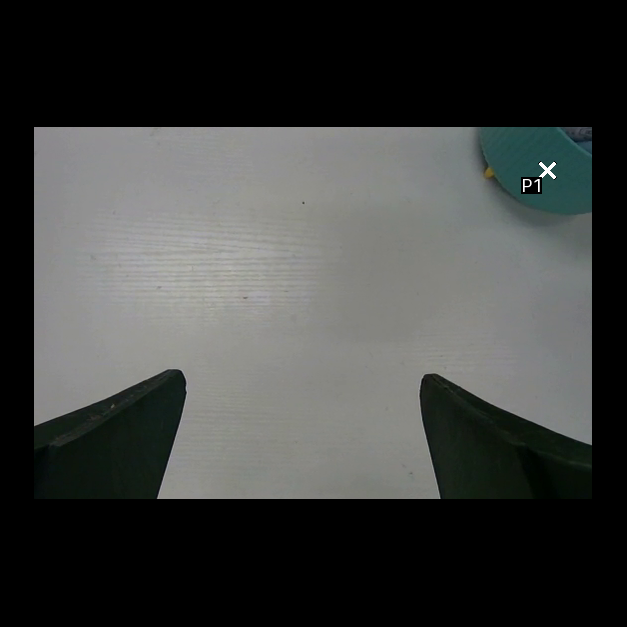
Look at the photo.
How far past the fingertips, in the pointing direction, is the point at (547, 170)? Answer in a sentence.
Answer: In the gripper's forward direction, the gap from the tips to the point at (547, 170) measures 18.4cm.
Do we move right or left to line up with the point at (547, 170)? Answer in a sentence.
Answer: The point at (547, 170) is positioned to the gripper's right.
